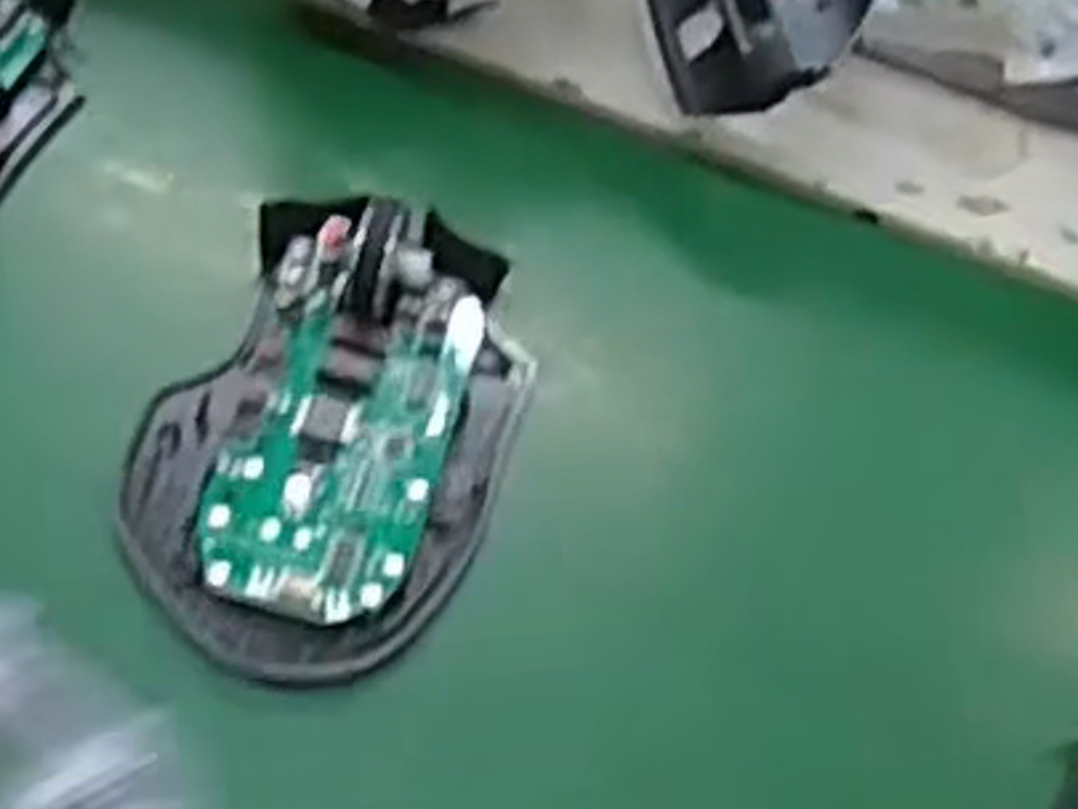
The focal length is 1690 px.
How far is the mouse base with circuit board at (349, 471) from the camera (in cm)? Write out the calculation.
Opposite edges: (451, 226), (202, 659)
True span ≈ 10.4 cm
Span in the image = √((451 - 202)² + (659 - 226)²) = 499 px
Distance from the camera = focal length · true span / span in the image = 1690 · 10.4 / 499 = 35.2 cm
